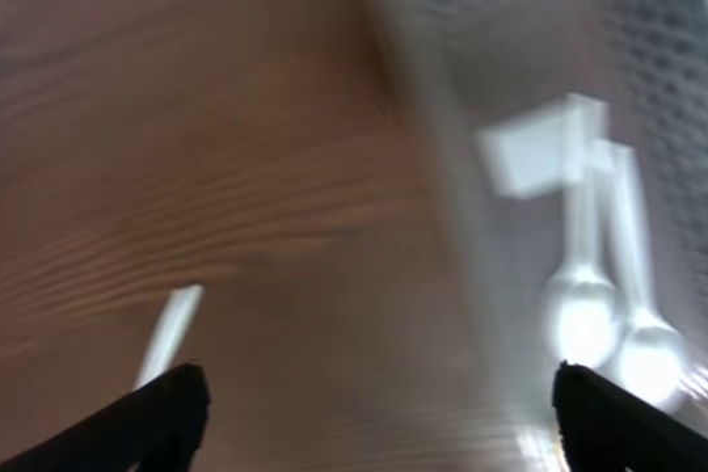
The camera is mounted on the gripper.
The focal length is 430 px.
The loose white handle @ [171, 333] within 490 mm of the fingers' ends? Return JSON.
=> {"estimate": true}
